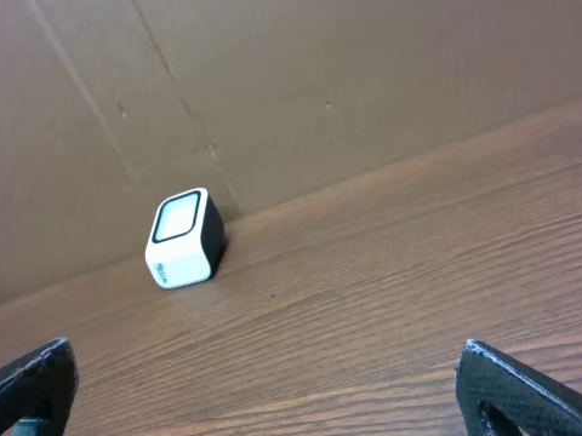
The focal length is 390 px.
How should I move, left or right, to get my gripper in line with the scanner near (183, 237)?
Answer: That's left.
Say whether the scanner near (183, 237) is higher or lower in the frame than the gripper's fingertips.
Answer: The scanner near (183, 237) is higher in the frame.
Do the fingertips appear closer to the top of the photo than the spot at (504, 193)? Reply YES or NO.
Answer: NO.
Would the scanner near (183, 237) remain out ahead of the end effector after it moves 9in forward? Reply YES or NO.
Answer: YES.
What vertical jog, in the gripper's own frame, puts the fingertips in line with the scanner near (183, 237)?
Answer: The gripper should go 6.7in down.
